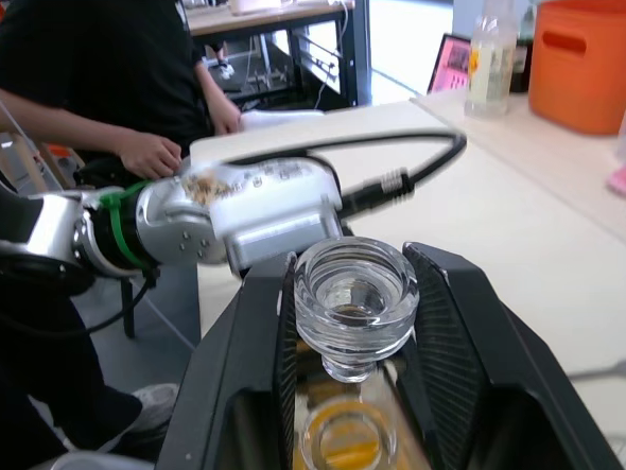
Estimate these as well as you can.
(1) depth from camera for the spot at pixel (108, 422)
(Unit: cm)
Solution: 94.4 cm
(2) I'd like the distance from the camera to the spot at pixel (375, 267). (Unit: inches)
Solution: 3.9 in
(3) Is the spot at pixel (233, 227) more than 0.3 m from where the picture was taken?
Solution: Nope
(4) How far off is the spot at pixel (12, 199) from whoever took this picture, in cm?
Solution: 28.8 cm
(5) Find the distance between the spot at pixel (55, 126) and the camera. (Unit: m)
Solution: 0.812 m
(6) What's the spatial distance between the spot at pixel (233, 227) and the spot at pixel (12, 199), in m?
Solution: 0.233 m
